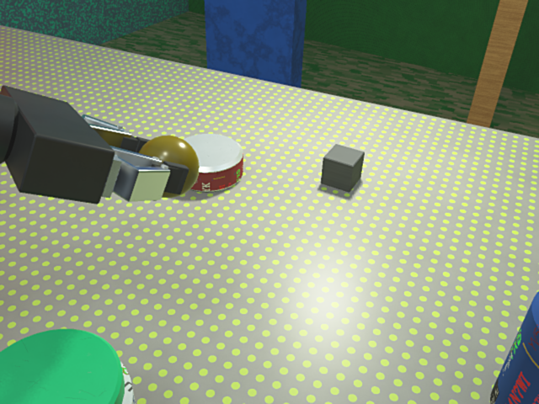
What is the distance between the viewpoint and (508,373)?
1.217ft

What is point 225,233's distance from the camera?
0.562m

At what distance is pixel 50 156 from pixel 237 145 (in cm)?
36.2

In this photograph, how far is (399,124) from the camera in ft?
2.535

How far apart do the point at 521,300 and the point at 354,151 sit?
9.54 inches

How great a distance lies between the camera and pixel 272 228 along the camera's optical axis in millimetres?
571

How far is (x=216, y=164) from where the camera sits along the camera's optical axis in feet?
1.986

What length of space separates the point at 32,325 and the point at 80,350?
0.583 feet

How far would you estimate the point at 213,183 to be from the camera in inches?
24.04

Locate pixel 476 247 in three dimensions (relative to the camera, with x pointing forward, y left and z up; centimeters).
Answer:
(55.6, -21.4, -4.7)

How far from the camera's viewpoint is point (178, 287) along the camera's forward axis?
49.7cm

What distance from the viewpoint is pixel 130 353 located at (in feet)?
1.428

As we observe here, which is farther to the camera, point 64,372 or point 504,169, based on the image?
point 504,169

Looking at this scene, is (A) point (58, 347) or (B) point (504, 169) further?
(B) point (504, 169)

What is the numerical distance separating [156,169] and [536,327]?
0.257 m

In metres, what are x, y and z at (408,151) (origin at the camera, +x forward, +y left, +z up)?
(0.709, -0.184, 0.066)

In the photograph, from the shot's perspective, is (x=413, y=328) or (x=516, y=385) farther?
(x=413, y=328)
